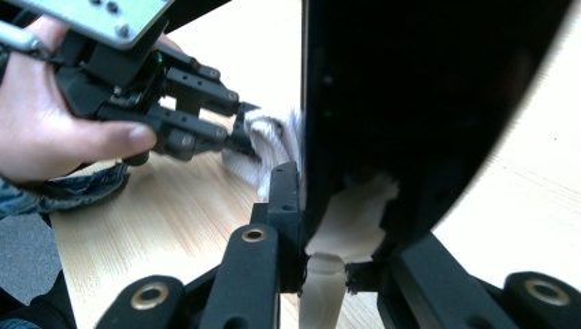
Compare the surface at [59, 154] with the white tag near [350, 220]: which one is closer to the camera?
The white tag near [350, 220]
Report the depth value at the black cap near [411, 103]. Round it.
4 cm
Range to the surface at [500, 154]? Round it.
22 cm
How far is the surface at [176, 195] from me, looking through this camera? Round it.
26 cm
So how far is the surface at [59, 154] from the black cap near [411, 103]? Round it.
19 cm
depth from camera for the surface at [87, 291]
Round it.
21 cm
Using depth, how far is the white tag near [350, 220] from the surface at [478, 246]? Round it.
17 cm
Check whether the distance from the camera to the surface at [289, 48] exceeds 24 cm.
Yes
